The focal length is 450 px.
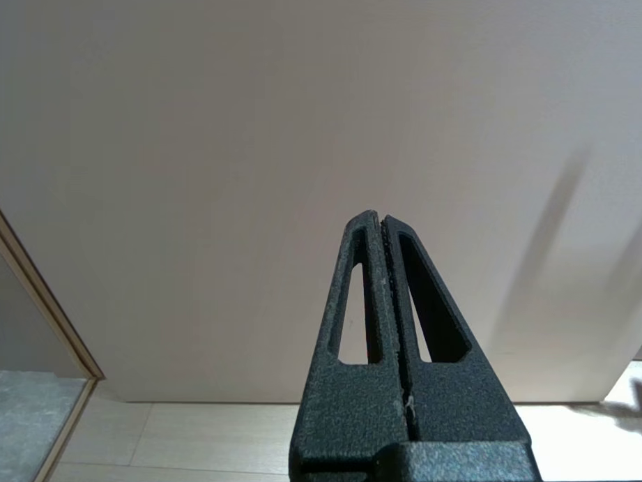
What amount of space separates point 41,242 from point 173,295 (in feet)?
0.65

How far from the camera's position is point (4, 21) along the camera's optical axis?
47.2cm

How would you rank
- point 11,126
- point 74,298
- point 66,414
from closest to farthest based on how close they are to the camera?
point 11,126, point 74,298, point 66,414

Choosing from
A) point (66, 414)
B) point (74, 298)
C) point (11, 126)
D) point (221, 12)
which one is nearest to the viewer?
point (221, 12)

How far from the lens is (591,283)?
0.63m

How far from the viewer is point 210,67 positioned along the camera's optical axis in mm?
483

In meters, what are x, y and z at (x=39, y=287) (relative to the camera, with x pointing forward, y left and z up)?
(0.759, 0.462, -0.077)

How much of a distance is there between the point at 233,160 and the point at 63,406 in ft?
2.35

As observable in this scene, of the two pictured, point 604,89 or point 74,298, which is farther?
point 74,298

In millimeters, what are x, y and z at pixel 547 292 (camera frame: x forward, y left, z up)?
(651, -333, -77)

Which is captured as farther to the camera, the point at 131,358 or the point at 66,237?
the point at 131,358

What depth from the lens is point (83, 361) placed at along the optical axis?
36.15 inches

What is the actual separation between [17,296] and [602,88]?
36.74 inches

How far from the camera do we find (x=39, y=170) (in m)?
0.59

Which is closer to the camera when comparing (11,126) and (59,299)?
(11,126)

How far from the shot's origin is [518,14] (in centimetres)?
42.3

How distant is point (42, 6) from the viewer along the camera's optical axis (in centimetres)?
45.9

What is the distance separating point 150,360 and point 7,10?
586 mm

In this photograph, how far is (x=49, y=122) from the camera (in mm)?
541

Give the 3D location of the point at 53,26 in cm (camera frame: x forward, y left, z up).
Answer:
(47.1, 27.1, 21.7)

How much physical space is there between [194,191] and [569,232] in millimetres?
490

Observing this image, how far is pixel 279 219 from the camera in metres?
0.61

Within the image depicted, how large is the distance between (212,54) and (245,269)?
306 mm
